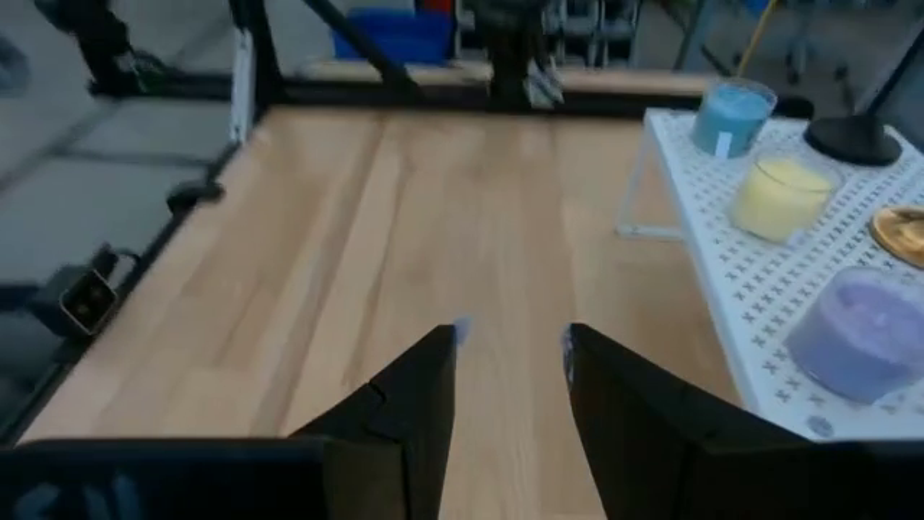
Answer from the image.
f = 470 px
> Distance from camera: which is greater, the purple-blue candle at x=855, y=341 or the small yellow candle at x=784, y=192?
the small yellow candle
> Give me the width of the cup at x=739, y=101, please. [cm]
4.8 centimetres
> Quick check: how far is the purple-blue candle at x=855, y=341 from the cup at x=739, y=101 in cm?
23.2 centimetres
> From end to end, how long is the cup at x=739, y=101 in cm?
6.8 centimetres
